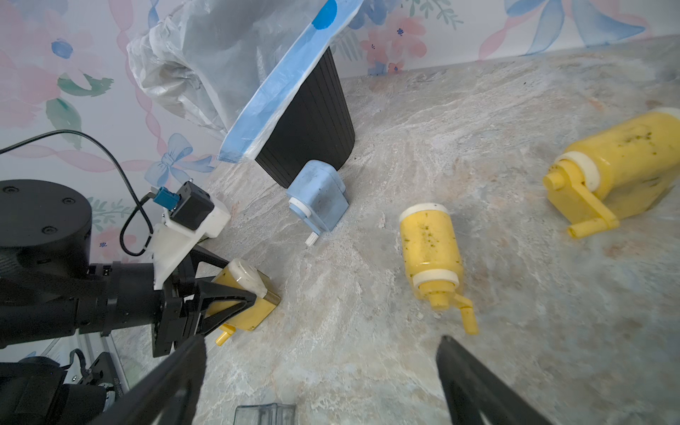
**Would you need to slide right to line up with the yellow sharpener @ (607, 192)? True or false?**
True.

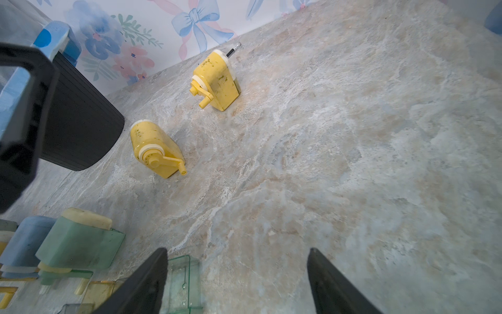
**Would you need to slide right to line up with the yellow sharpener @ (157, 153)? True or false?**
False.

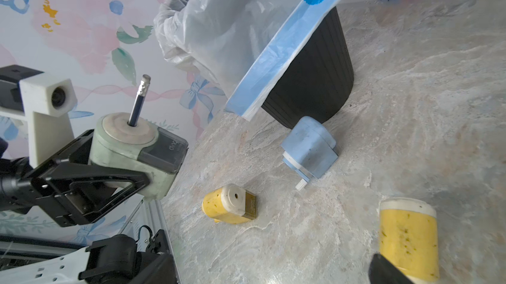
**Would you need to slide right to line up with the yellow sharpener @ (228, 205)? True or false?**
False.

